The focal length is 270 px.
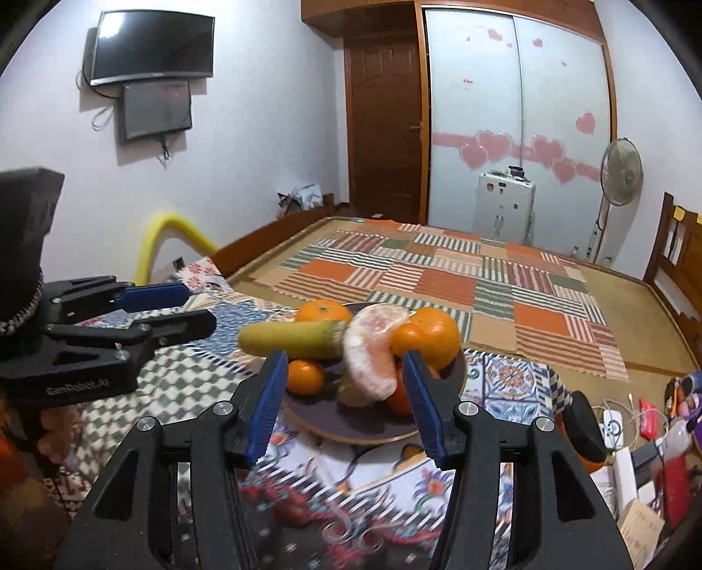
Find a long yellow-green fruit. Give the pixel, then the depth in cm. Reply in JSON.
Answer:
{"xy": [291, 337], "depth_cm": 23.5}

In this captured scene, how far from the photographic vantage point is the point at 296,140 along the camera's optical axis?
1.972 meters

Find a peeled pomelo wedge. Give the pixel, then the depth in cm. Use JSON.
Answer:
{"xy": [371, 350], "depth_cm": 21.1}

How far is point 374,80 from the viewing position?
208.0 cm

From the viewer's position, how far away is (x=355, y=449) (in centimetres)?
19.7

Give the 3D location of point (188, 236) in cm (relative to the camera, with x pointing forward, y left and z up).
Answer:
(128.7, 83.7, 29.9)

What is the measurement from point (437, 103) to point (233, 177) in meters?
1.530

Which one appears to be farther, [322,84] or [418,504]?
[322,84]

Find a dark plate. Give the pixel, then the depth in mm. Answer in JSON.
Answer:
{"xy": [351, 428], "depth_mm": 201}

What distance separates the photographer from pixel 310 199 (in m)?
1.930

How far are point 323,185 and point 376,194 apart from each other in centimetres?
56.7

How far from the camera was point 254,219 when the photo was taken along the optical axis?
177.2 centimetres

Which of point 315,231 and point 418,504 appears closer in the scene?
point 418,504

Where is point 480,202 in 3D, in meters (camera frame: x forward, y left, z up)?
(1.480, -0.857, 0.552)

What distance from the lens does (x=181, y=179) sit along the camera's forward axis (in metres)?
1.167

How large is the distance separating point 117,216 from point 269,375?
52.08 inches

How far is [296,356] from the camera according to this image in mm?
236

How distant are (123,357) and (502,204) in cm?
177.1

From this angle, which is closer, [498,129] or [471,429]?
[471,429]

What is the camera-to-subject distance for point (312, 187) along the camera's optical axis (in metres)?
1.963
